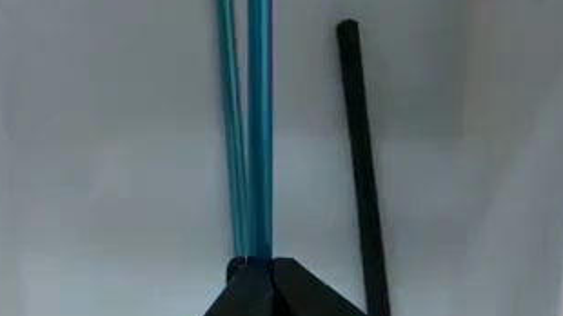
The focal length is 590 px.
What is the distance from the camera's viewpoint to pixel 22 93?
0.159m

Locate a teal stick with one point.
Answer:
(256,68)

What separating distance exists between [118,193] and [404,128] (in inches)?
3.18

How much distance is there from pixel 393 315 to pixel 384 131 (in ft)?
0.175

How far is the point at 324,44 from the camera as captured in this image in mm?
156

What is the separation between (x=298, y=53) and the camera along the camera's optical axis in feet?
0.512

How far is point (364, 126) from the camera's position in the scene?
6.24 inches

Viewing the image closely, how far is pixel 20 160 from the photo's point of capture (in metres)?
0.163

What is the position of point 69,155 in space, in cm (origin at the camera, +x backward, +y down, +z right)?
(-16.3, -0.1, -6.1)

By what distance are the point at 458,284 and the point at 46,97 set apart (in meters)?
0.127

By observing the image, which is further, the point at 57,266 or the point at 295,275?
the point at 57,266

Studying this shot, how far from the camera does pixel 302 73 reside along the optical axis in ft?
0.516

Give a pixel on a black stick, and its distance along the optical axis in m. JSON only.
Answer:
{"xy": [362, 177], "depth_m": 0.161}

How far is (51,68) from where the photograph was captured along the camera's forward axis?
15.7 cm

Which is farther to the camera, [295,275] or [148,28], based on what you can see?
[148,28]

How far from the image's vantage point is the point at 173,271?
0.558 feet

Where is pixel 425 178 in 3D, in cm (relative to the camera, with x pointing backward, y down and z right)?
(-16.3, 0.6, 3.8)

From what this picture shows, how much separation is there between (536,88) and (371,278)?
0.065m
